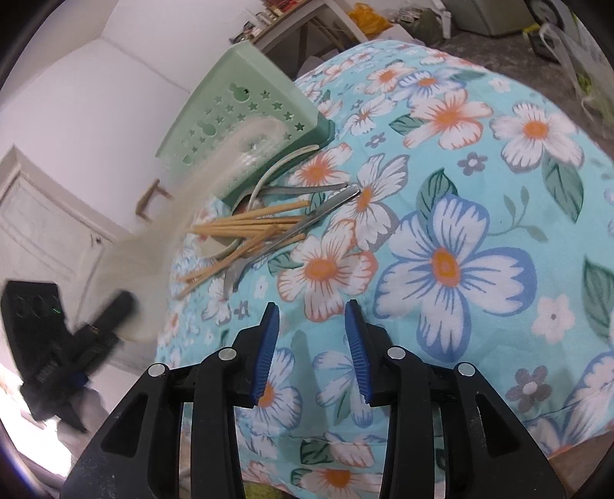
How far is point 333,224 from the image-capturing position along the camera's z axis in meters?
0.152

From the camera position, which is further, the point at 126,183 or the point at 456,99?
the point at 126,183

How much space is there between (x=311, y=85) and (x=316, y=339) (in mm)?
381

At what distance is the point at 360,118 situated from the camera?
19.5 cm

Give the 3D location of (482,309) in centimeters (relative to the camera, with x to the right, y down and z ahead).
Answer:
(6.3, 2.1, 7.0)

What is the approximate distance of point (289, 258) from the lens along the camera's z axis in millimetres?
166

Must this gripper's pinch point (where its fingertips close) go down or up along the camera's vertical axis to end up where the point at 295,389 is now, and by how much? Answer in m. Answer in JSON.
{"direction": "down", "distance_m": 0.036}

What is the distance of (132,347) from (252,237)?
5.269 ft

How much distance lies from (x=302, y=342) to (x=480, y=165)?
136 millimetres

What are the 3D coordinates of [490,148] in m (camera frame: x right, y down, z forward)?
(0.096, -0.056, 0.092)

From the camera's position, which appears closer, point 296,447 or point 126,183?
point 296,447

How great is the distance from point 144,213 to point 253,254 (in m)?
1.571

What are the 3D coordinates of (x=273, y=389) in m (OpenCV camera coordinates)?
(-0.023, 0.080, 0.119)

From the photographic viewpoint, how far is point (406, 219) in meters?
0.114

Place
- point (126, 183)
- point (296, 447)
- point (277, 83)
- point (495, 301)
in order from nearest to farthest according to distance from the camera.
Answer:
point (495, 301)
point (296, 447)
point (277, 83)
point (126, 183)

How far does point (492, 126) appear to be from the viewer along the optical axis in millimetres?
95

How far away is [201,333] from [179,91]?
2.682 m

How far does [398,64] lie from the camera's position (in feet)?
0.629

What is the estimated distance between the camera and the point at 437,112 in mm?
130

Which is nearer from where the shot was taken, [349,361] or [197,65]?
[349,361]

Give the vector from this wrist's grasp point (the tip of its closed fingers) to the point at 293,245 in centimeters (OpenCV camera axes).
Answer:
(-1.6, -4.2, 4.2)

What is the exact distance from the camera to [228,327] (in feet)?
0.581

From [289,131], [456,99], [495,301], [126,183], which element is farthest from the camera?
[126,183]

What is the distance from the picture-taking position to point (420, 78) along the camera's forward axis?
15.5cm

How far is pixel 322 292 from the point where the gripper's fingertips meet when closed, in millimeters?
15

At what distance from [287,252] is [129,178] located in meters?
1.774

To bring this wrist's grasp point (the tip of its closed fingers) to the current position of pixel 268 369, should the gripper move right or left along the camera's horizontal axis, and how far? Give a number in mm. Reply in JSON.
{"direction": "left", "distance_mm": 19}
